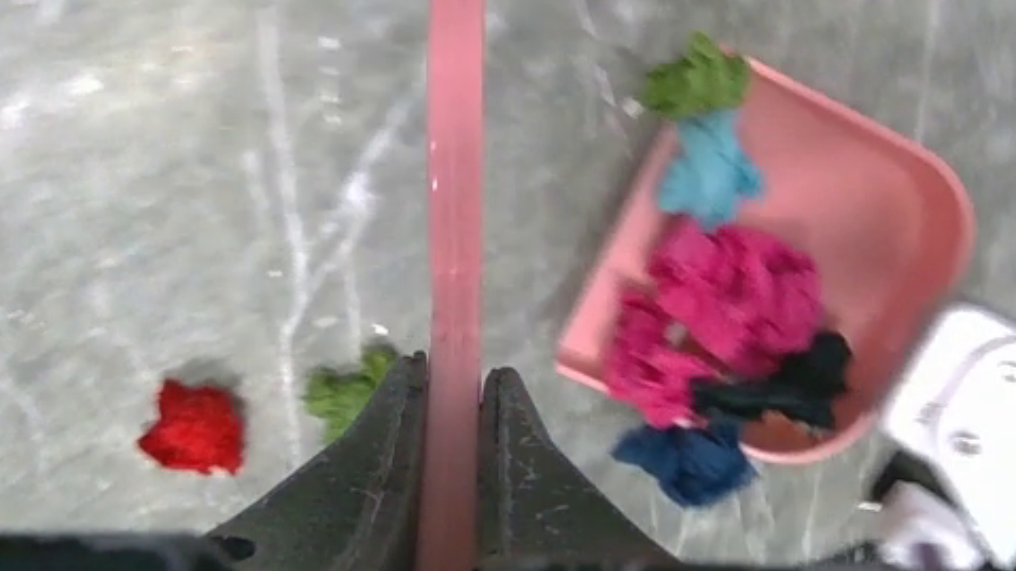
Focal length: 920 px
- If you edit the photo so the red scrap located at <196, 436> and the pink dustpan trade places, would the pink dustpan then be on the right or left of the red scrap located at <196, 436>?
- left
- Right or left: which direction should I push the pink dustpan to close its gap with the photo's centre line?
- left
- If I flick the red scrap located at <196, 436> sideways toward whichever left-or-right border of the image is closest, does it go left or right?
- left
